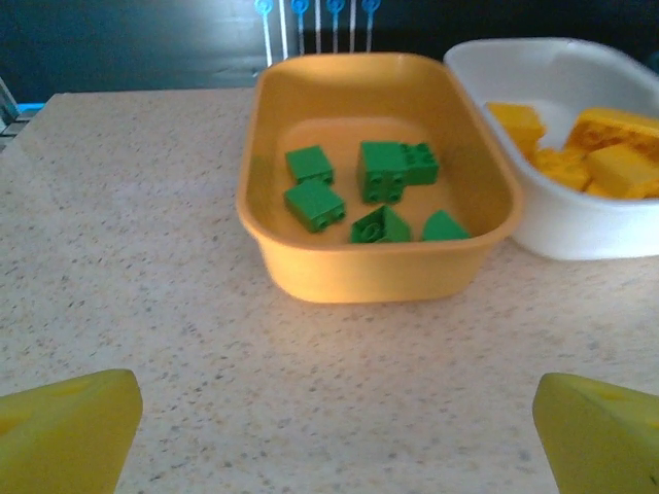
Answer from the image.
<question>Which one is the better candidate to be covered up by placing the other over it, the green lego located at (x=312, y=201) or the orange tray located at (x=335, y=102)?</question>
<answer>the green lego</answer>
<question>If a list named the green lego located at (x=312, y=201) as the compact one and the orange tray located at (x=335, y=102) as the bulky one, would the list contain an error?</question>
<answer>no</answer>
<question>Before grasping, the arm should get the white container located at (x=557, y=76) into the image centre. Should the camera yaw left or right?</question>
<answer>right</answer>
